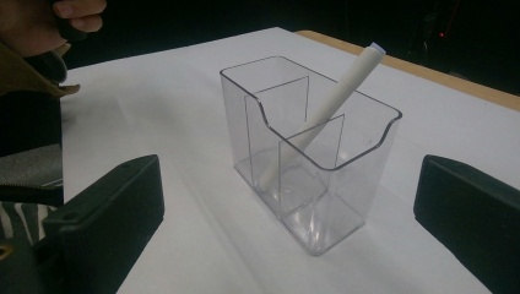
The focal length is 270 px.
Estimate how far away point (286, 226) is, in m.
0.213
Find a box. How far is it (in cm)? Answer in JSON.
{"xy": [317, 191], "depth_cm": 15.3}
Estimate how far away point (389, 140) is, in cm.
15.8
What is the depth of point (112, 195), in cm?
6.1
